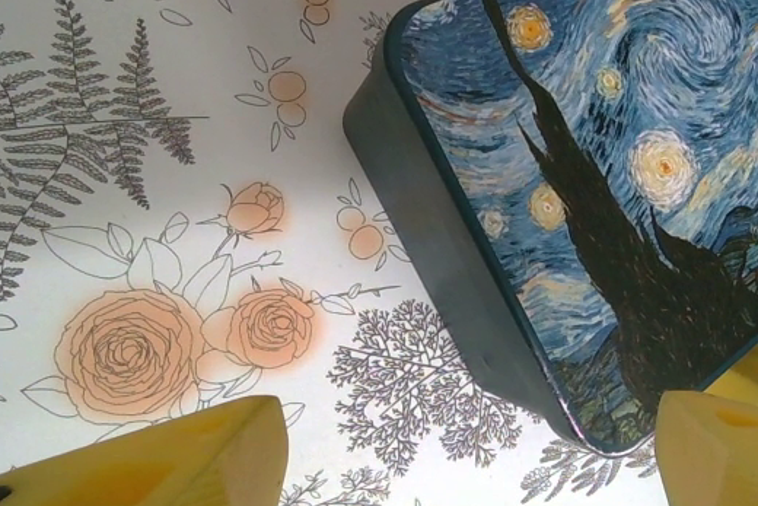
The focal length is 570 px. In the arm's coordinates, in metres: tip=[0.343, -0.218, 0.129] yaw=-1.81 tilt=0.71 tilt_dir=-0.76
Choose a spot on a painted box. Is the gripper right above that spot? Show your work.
Painted box: pixel (627, 140)
Spot straight below the gripper: (346, 355)
Offset right in the picture: about 0.063 m
Offset up in the picture: about 0.062 m
Picture right, in the arm's axes = (cos(yaw), sin(yaw)) = (cos(-1.81), sin(-1.81)) = (-0.237, -0.972)
Picture up, in the arm's axes = (-sin(yaw), cos(yaw)) = (0.972, -0.237)
Move = offset right * picture right + offset up * picture up = 0.063 * (-0.237, -0.972) + 0.062 * (0.972, -0.237) = (0.045, -0.076) m
Target = tip + move = (0.343, -0.218) + (0.045, -0.076) = (0.388, -0.294) m
Distance to move = sqrt(0.045^2 + (-0.076)^2) = 0.088 m
Lined up (within 0.02 m)? 0.088 >= 0.02, so no
